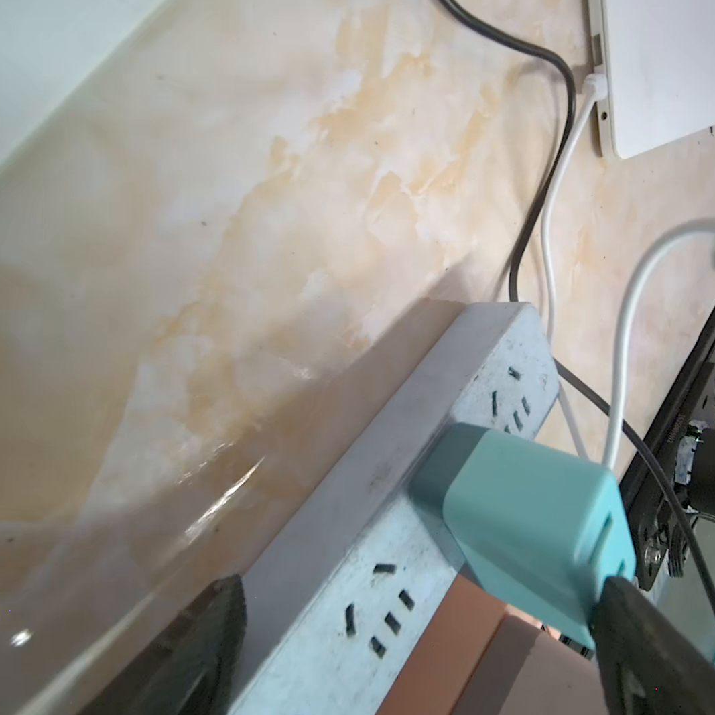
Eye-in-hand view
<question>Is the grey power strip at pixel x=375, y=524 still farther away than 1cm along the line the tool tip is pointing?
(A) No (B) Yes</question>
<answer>(B) Yes</answer>
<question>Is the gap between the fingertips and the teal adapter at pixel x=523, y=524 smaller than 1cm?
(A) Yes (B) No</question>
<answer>(B) No</answer>
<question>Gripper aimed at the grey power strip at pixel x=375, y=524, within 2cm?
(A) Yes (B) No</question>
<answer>(A) Yes</answer>
